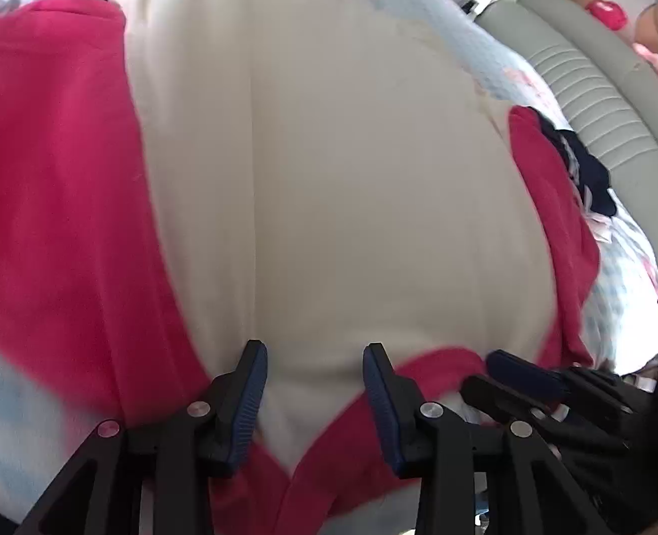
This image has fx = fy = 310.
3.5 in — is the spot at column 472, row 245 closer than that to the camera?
no

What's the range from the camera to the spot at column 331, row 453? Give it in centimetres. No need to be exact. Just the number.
11

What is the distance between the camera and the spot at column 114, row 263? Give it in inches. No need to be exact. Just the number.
3

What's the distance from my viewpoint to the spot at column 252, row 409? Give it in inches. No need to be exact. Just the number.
3

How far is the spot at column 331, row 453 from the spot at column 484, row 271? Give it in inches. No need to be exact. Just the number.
6

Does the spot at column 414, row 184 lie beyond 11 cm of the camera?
yes

